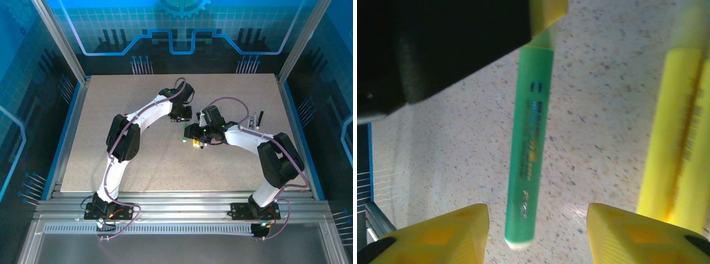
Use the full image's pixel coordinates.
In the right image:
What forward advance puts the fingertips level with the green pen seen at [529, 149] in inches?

0.6 inches

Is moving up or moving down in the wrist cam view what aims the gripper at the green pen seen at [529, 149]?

up

